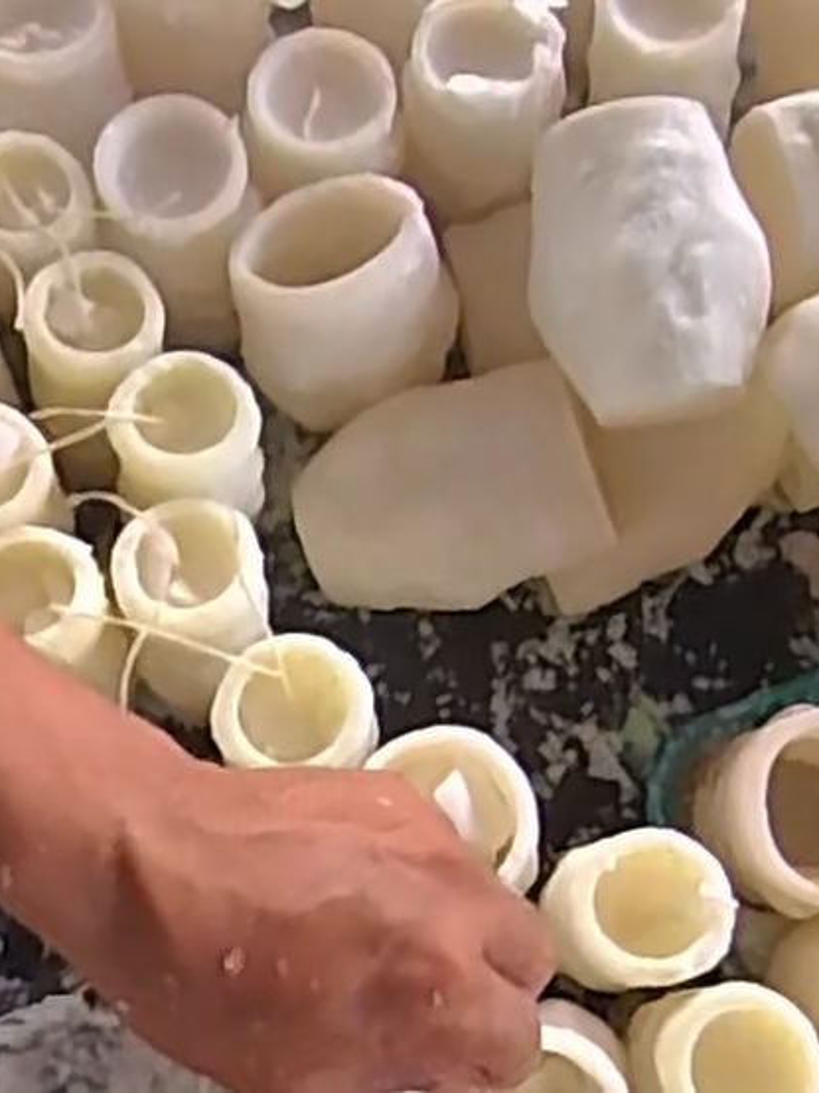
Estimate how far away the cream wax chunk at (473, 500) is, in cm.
55.4
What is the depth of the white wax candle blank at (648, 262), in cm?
53.6
